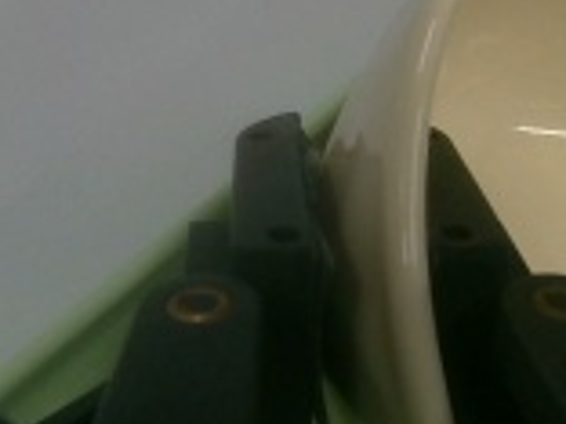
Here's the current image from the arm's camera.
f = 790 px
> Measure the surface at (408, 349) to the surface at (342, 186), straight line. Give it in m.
0.022 m.
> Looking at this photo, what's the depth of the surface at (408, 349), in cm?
7.1 cm.
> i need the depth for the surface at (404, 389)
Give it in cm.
7.0 cm.
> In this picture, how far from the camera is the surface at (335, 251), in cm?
8.4 cm.
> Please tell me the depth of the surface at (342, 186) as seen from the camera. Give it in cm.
8.7 cm.
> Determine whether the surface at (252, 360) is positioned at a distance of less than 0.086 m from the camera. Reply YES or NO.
YES.
